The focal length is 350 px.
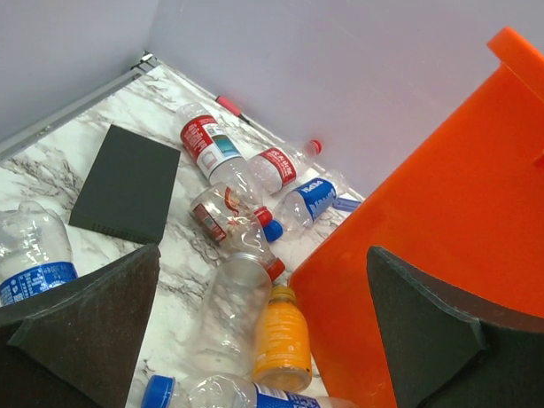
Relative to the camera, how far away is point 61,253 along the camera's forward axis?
0.305 m

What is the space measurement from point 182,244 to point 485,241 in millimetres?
338

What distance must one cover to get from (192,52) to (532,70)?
58.7 cm

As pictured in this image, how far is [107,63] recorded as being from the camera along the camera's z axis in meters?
0.587

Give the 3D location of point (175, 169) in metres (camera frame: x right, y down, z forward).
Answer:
(-0.134, -0.047, 0.488)

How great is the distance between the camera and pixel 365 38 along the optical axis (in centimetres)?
59.1

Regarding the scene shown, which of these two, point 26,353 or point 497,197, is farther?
point 497,197

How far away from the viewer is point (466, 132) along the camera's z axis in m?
0.295

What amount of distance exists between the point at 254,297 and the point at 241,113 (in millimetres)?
428

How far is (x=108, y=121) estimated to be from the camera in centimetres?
51.1

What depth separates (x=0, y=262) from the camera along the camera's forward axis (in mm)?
303

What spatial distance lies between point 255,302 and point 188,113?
1.020 ft

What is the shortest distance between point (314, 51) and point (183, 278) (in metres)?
0.455

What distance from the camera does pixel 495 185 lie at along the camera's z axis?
27.2 centimetres

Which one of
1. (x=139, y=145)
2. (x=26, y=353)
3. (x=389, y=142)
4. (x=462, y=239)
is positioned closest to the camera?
(x=26, y=353)

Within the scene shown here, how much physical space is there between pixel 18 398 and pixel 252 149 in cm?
60.5

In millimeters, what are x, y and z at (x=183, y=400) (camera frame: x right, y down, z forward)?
(-79, 176, 307)

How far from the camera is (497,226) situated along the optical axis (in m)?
0.271

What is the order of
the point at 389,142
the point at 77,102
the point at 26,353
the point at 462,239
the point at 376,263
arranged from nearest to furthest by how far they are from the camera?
1. the point at 26,353
2. the point at 376,263
3. the point at 462,239
4. the point at 77,102
5. the point at 389,142

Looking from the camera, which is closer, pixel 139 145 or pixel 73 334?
pixel 73 334

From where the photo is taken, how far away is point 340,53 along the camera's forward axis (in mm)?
615

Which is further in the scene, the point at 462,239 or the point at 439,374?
the point at 462,239

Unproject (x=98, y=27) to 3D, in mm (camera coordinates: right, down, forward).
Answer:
(-251, -256, 507)
